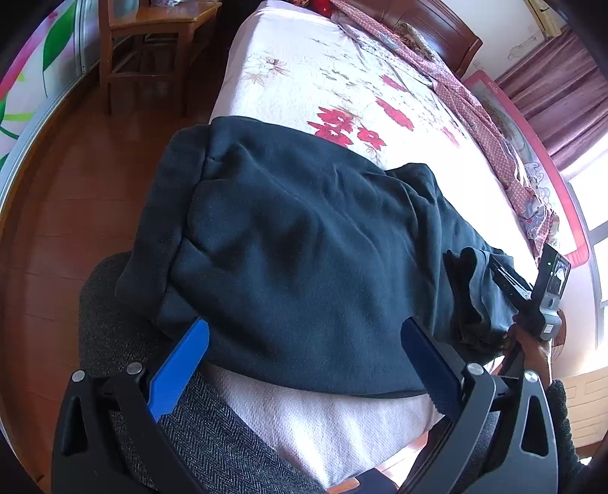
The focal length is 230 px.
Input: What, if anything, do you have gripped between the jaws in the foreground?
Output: Nothing
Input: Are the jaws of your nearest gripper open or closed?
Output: Open
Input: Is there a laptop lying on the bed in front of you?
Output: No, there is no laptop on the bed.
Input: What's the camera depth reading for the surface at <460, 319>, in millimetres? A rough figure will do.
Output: 224mm
